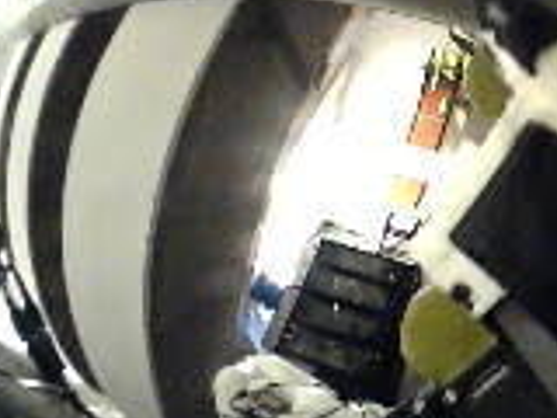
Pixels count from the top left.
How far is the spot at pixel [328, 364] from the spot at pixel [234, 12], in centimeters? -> 455.4 cm
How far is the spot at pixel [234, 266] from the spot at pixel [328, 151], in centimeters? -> 328.2 cm
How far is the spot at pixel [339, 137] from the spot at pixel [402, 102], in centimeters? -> 154.0 cm
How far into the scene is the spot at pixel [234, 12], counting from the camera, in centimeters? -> 162.8 cm
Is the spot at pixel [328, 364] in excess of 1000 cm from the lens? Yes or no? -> no
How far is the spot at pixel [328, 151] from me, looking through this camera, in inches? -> 210.0 in
